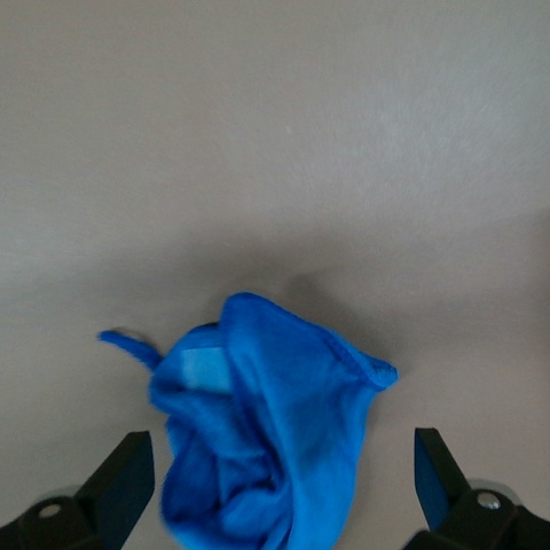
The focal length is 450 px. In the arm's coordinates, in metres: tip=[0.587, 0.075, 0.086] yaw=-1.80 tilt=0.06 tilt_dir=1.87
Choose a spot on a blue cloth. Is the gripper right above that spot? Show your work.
Blue cloth: at (266, 394)
Going straight down, the gripper lands at: (294, 389)
Offset right in the picture ≈ -0.012 m
Offset up in the picture ≈ -0.001 m
Picture right, in the arm's axes = (cos(yaw), sin(yaw)) = (cos(-1.80), sin(-1.80)) = (-0.227, -0.974)
Picture up, in the arm's axes = (-sin(yaw), cos(yaw)) = (0.974, -0.227)
Move = offset right × picture right + offset up × picture up = -0.012 × (-0.227, -0.974) + (-0.001) × (0.974, -0.227) = (0.002, 0.012) m
Target = tip + move = (0.587, 0.075) + (0.002, 0.012) = (0.589, 0.087) m
Distance to move = √(0.002² + 0.012²) = 0.012 m
Lined up (within 0.02 m)? 0.012 < 0.02, so yes
